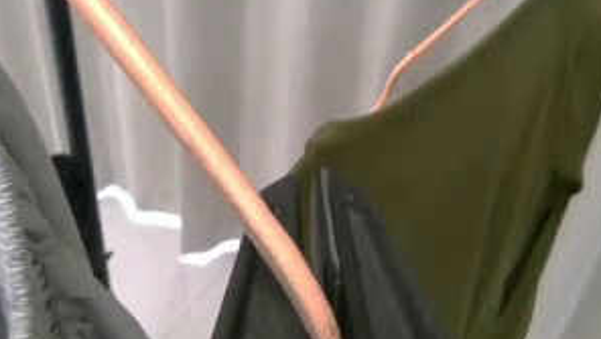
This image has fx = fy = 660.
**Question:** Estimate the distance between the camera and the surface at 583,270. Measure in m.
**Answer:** 1.16 metres

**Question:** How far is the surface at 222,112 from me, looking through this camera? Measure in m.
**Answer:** 1.40 metres

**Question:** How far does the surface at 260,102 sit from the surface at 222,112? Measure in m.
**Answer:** 0.10 metres

